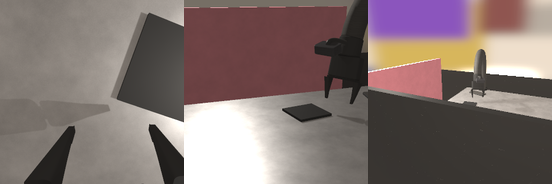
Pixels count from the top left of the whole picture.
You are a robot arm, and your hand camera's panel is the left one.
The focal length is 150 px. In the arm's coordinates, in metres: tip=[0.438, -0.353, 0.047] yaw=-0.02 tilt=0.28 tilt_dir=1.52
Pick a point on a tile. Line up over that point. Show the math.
Tile: pixel (172, 69)
Where the gripper would land: (111, 113)
Error right in the image ≈ 0.072 m
Error up in the image ≈ 0.054 m
Image right, in the arm's axes = (cos(yaw), sin(yaw)) = (cos(-0.02), sin(-0.02)) = (1.000, -0.020)
Image up, in the arm's axes = (-sin(yaw), cos(yaw)) = (0.020, 1.000)
Move = error right * image right + error up * image up = 0.072 * (1.000, -0.020) + 0.054 * (0.020, 1.000) = (0.073, 0.053) m
New position = tip + move = (0.438, -0.353) + (0.073, 0.053) = (0.511, -0.300) m
Length of the move = sqrt(0.073^2 + 0.053^2) = 0.090 m
Already lined up (within 0.02 m)? 0.090 >= 0.02, so no
